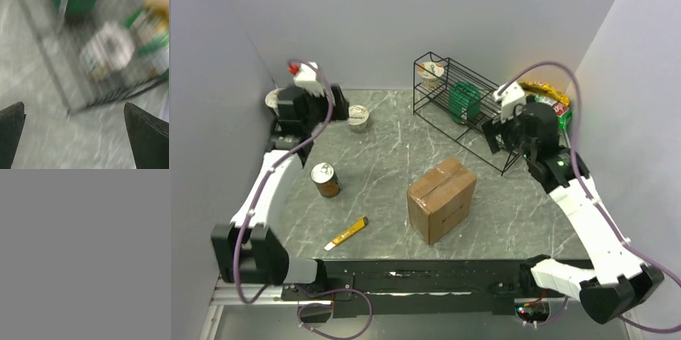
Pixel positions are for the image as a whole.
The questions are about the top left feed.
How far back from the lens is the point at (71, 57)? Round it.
48 centimeters
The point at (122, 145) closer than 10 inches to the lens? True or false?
false
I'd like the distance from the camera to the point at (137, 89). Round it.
53 centimeters
